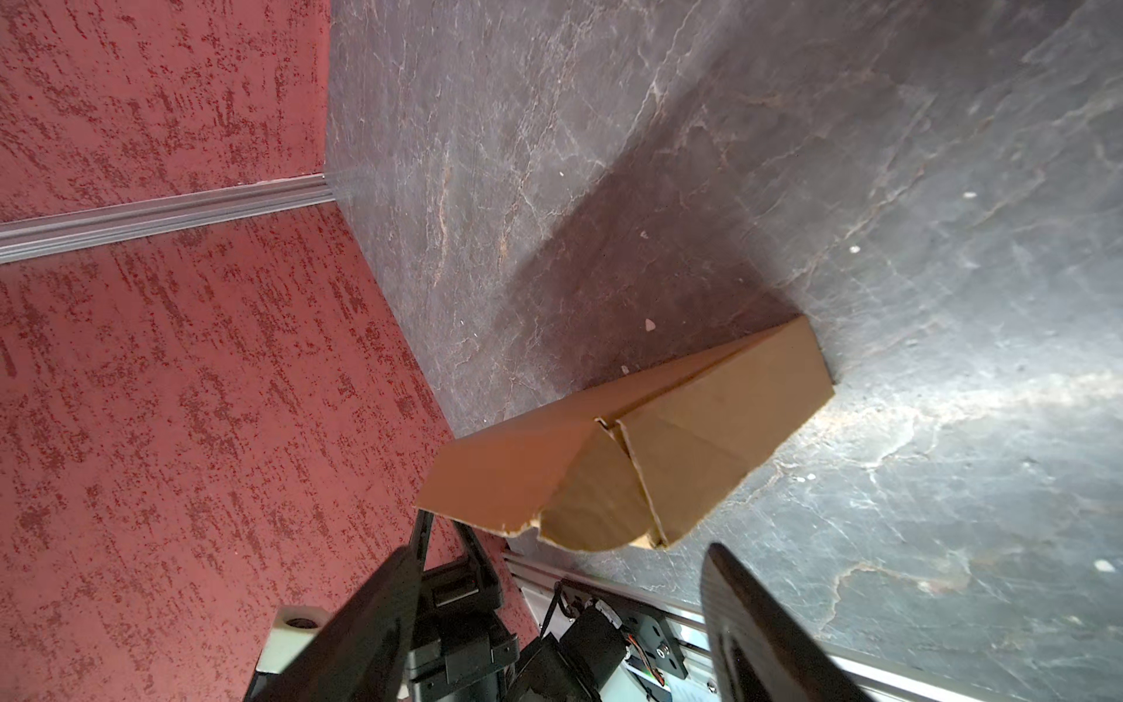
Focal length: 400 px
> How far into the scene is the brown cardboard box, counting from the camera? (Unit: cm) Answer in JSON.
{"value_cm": 12.8}
